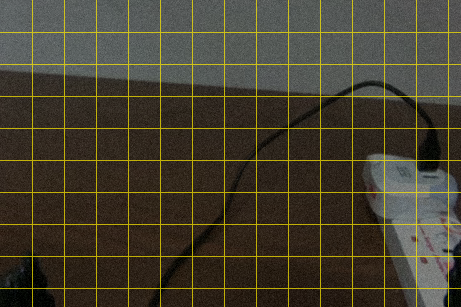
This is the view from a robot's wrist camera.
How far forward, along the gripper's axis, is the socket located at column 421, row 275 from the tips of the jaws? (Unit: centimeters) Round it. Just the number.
15
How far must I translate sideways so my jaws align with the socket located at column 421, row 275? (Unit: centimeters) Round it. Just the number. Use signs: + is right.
13
